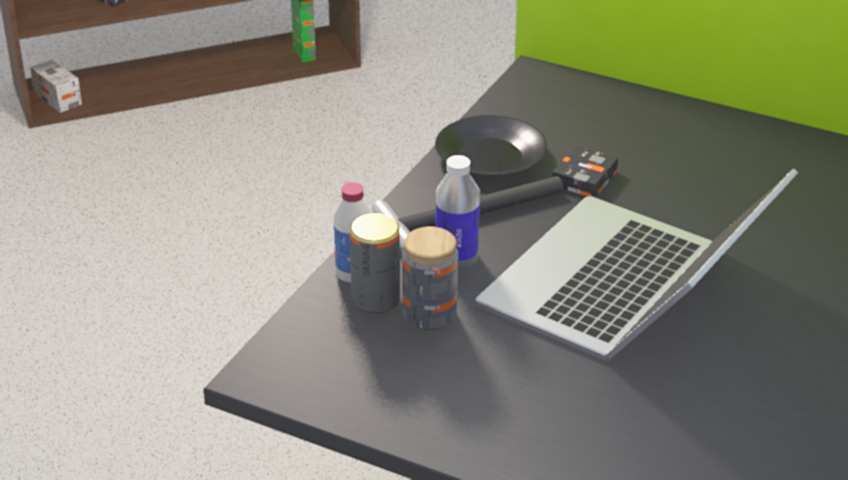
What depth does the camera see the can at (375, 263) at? I'd say 2.08 meters.
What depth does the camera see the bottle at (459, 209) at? I'd say 2.16 meters.
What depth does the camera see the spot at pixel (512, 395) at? I'd say 2.00 meters.
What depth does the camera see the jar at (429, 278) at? I'd say 2.05 meters.
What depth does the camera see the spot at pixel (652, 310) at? I'd say 2.02 meters.
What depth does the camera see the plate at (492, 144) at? I'd say 2.48 meters.
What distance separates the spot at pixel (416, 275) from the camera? Estimated at 2.06 meters.
